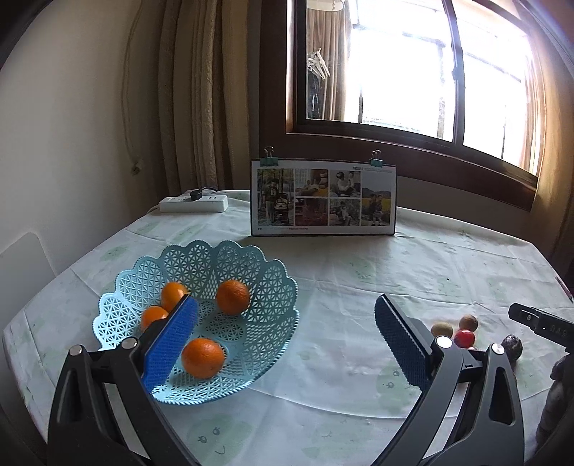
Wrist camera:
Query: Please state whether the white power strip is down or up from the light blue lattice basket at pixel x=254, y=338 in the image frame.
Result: Up
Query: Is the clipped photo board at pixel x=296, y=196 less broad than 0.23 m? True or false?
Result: True
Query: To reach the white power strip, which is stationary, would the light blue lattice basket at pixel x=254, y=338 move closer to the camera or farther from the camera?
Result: Farther
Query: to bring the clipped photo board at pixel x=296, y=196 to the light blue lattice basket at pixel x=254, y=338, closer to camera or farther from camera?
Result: Closer
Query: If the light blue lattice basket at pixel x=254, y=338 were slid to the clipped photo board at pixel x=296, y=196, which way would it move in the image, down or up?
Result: Up
